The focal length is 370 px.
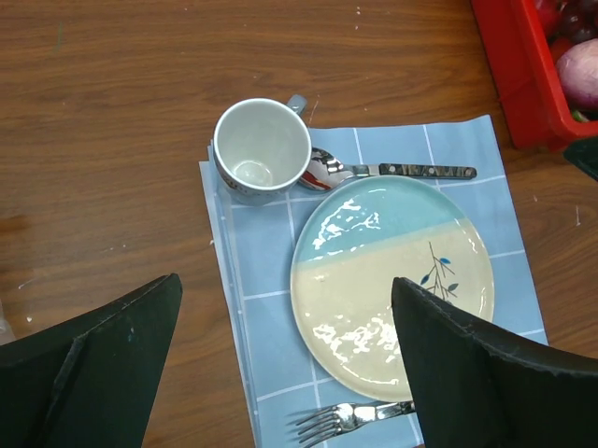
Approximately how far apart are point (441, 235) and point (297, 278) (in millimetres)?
156

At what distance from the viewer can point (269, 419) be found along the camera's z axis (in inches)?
11.80

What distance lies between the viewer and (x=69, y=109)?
31.1 cm

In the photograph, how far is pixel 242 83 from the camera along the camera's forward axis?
1.166ft

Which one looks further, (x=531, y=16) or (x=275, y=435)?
(x=531, y=16)

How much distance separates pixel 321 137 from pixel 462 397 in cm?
30.6

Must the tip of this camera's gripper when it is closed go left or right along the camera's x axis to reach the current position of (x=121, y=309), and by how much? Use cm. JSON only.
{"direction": "left", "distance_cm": 4.5}

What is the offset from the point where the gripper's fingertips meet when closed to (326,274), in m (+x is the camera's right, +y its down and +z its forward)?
(0.028, 0.019, 0.182)

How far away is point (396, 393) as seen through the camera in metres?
0.321

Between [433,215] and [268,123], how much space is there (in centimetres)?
19.7

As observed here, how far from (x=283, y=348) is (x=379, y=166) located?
7.72 inches

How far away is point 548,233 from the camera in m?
0.411

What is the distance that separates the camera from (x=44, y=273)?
28.4cm

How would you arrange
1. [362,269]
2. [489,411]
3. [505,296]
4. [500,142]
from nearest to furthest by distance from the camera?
[489,411], [362,269], [505,296], [500,142]

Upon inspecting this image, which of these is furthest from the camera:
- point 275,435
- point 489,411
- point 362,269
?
point 362,269

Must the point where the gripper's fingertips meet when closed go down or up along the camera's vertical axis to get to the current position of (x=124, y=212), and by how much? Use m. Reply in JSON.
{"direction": "up", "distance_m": 0.037}

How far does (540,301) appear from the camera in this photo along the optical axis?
0.391 m

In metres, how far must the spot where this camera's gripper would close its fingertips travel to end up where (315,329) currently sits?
0.182

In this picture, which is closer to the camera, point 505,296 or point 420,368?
point 420,368

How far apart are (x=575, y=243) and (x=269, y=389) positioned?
1.249 feet

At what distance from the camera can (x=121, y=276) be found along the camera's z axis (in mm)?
297

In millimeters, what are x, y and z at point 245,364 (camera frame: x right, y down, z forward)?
(-50, 115, 304)

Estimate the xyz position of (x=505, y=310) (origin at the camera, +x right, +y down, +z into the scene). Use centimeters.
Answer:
(20.8, 8.6, 37.3)

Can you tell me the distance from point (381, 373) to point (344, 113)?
256 mm

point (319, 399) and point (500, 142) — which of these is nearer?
point (319, 399)

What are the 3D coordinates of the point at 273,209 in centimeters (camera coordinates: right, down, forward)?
(-2.9, -1.6, 33.4)

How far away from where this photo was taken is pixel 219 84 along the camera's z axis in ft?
1.146
